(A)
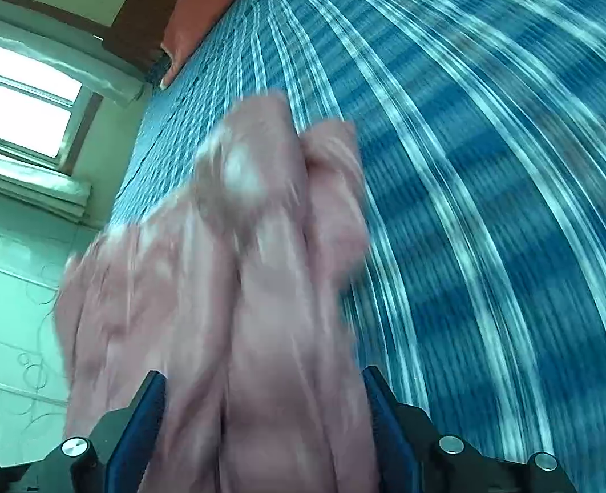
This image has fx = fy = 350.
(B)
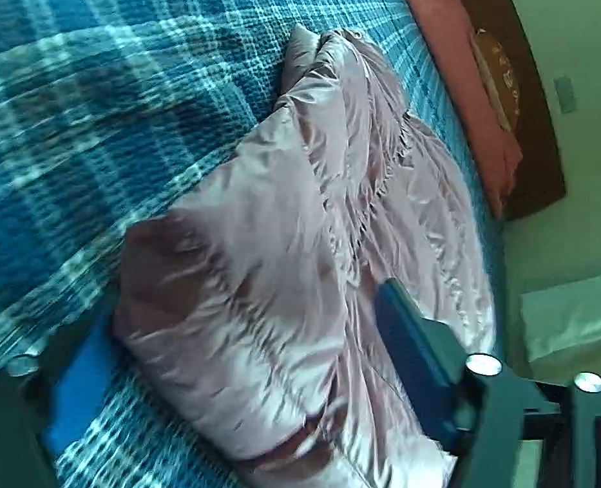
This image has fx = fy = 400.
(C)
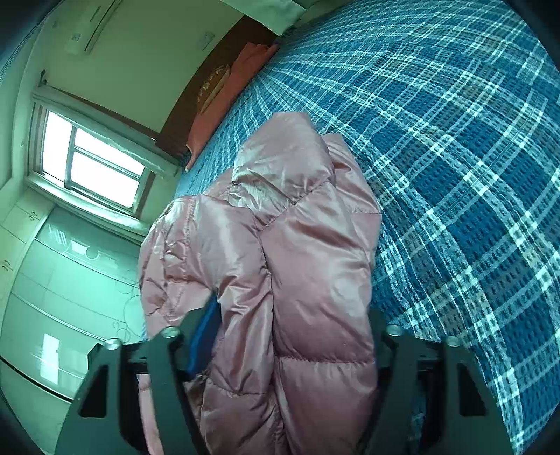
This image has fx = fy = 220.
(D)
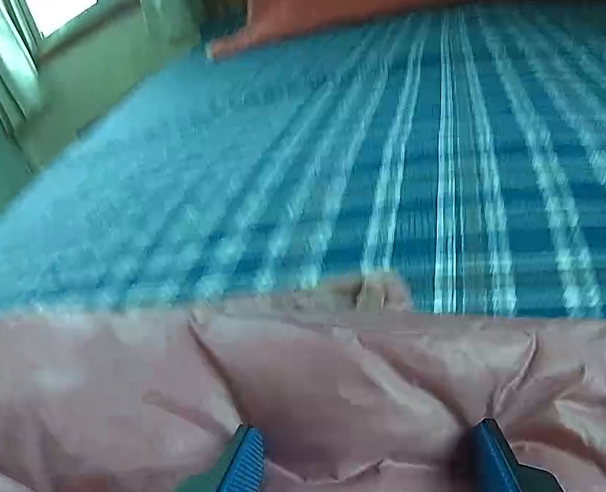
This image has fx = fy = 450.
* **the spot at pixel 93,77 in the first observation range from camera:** 1401 mm.
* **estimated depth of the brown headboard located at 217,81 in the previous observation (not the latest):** 1038 mm.
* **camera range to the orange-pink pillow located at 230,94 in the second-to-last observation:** 1023 mm.
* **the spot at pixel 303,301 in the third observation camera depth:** 84 mm.
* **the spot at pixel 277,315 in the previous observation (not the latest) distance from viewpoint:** 90 mm.
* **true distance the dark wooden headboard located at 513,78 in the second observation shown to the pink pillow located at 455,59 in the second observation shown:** 335 mm.
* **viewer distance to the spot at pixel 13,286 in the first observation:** 1830 mm.
